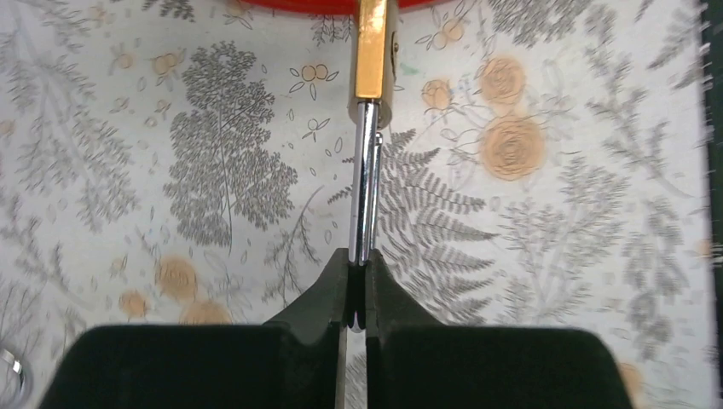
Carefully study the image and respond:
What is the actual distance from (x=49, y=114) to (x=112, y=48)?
0.063 m

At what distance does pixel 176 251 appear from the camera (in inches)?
9.81

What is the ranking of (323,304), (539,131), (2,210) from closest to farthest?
(323,304)
(539,131)
(2,210)

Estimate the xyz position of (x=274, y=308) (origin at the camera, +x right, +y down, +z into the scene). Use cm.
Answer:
(-6.1, 6.9, 25.1)

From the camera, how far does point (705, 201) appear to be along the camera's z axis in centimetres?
22.4

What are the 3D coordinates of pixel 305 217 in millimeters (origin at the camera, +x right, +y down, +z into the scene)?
(-38, 6, 241)

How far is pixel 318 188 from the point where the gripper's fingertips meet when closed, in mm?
97

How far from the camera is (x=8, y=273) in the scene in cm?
25.9

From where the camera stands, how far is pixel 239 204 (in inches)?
9.53

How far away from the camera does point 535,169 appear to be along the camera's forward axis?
0.228m

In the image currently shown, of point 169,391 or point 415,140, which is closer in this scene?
point 169,391

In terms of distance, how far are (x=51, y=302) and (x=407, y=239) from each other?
25.7cm

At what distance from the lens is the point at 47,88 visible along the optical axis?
239 mm

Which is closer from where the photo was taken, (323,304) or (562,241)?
(323,304)

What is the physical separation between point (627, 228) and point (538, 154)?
75 millimetres

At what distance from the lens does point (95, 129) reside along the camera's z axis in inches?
9.49

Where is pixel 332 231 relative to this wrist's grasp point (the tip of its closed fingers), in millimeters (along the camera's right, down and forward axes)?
(-18, -4, 92)

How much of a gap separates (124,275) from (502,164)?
266 mm

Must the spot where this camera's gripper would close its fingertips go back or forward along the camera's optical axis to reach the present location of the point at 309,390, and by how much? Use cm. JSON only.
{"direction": "back", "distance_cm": 10.1}

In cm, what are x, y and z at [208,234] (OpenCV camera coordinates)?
(-10.4, 1.8, 24.6)

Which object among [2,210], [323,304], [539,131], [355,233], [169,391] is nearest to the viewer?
[169,391]

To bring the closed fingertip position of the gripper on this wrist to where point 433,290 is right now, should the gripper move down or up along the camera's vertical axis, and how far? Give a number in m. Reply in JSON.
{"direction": "down", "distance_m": 0.035}

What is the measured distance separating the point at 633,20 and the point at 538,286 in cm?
16.9

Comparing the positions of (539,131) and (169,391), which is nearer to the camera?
(169,391)

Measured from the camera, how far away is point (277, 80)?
230mm

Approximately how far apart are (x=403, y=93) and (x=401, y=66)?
0.016 m

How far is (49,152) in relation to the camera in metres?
0.245
